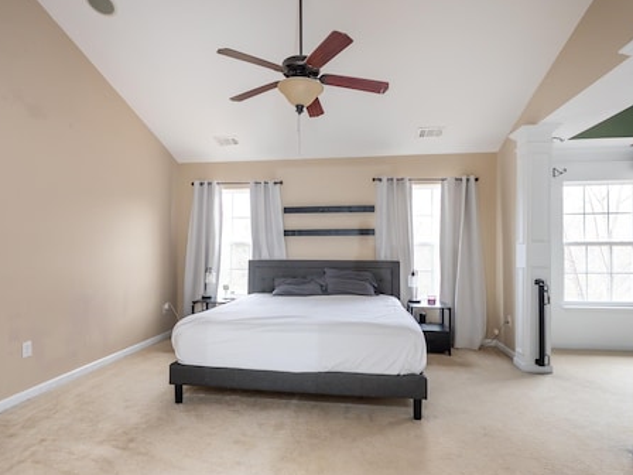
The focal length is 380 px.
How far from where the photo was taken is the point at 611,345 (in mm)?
4719

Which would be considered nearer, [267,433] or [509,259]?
[267,433]

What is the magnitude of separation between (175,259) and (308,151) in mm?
2475

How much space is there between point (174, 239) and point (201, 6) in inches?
127

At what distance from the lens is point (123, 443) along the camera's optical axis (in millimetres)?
2329

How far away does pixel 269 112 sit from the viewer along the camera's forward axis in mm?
4492

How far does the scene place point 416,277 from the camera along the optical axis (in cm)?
495

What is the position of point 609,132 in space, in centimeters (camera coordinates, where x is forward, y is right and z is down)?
(447, 333, -119)

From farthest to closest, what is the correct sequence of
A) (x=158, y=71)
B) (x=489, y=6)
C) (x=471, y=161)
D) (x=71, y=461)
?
1. (x=471, y=161)
2. (x=158, y=71)
3. (x=489, y=6)
4. (x=71, y=461)

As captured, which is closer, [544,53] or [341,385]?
[341,385]

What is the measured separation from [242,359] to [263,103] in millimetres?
2864

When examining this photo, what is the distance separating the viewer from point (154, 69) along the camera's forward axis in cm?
394

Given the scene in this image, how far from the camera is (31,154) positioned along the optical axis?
3.15 metres

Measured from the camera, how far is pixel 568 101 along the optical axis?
3.40 m

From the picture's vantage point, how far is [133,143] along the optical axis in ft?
15.0

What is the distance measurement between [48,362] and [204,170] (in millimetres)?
3179

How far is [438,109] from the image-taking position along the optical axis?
4.32m

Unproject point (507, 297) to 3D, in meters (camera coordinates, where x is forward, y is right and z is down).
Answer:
(4.60, 2.29, 0.73)

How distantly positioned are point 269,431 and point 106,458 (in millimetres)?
974

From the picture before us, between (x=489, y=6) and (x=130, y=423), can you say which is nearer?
(x=130, y=423)

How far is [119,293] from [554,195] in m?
5.46

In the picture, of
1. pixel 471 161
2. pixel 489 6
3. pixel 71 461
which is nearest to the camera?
pixel 71 461

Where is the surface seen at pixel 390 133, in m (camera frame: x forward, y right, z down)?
(4.75, 0.90, -1.26)
